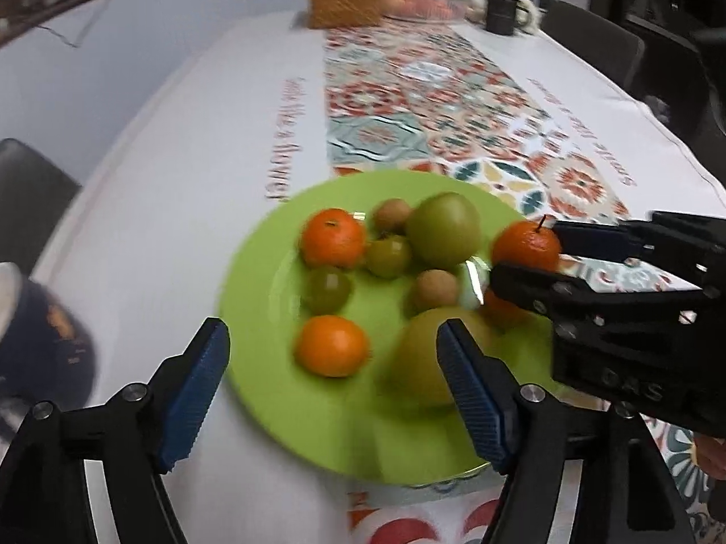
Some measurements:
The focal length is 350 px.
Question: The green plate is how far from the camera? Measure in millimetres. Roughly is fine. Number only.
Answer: 154

